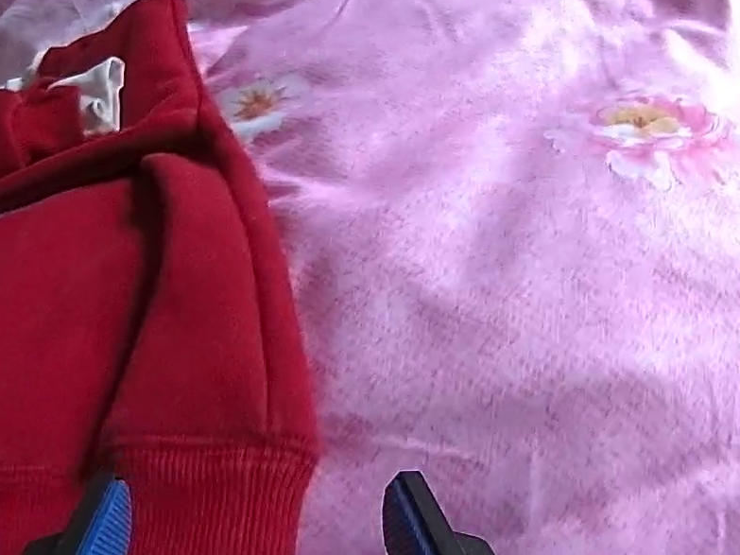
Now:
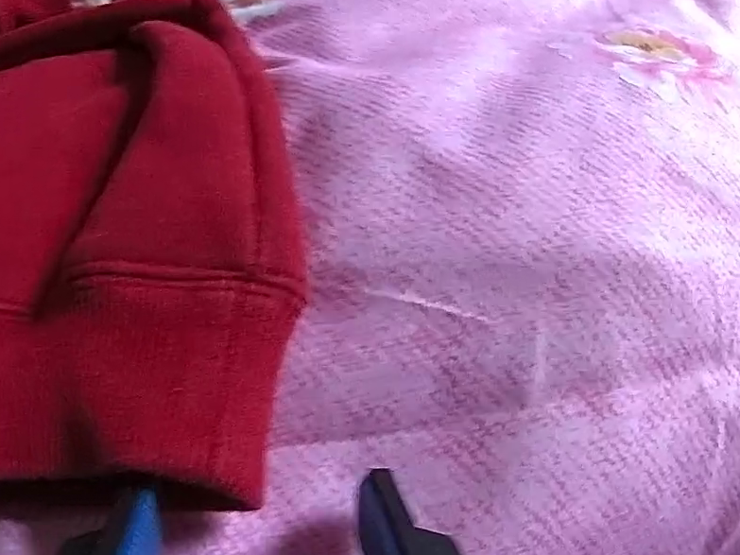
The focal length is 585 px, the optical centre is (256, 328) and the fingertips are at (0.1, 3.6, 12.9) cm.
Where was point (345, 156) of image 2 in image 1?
[347, 304]
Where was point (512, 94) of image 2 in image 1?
[506, 209]
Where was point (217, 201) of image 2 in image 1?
[232, 367]
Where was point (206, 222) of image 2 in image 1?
[223, 390]
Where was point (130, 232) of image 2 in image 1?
[156, 401]
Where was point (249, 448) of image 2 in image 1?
out of view
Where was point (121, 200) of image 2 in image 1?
[145, 372]
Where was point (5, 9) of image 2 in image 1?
[19, 144]
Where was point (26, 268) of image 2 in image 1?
[67, 433]
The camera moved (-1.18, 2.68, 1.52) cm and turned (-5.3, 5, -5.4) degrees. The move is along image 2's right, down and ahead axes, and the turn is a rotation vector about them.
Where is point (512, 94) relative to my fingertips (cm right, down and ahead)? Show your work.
Same point in image 1: (506, 209)
Lens distortion: too large to triangulate
Depth ≈ 16.3 cm
Right of the camera ≈ 8.2 cm
Down from the camera ≈ -7.5 cm
From the fingertips = (right, down, depth) − fingertips = (8.2, -7.5, 16.3) − (0.1, 3.6, 12.9) = (8.1, -11.1, 3.4) cm
Would closing now pinch that exact spot? no
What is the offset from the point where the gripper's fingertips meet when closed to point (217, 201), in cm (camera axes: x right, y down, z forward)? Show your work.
Same point in image 1: (232, 367)
Lens distortion: small
With the camera's turn undone = (232, 367) rotated by (5.3, -5, 5.4) degrees = (180, 308)
Shift in y = 308 − 201 = 107 px
Pixels from centre = 308 − 328 = -20 px
Depth = (focal length × move down − pixels from centre × move ahead) ÷ shift = (585 × 2.68 − (-20) × 1.52) ÷ 107 = (1567.8 − (-30.4)) ÷ 107 = 1598.2 ÷ 107 = 14.9 cm
Right of the camera = (x − centre x) × depth ÷ focal length = (217 − 256) × 14.9 ÷ 585 = -1.0 cm
Down from the camera = (y − centre y) × depth ÷ focal length = (201 − 328) × 14.9 ÷ 585 = -3.2 cm
From the fingertips = (right, down, depth) − fingertips = (-1.0, -3.2, 14.9) − (0.1, 3.6, 12.9) = (-1.1, -6.8, 2.0) cm
Would closing now pinch that exact spot? no
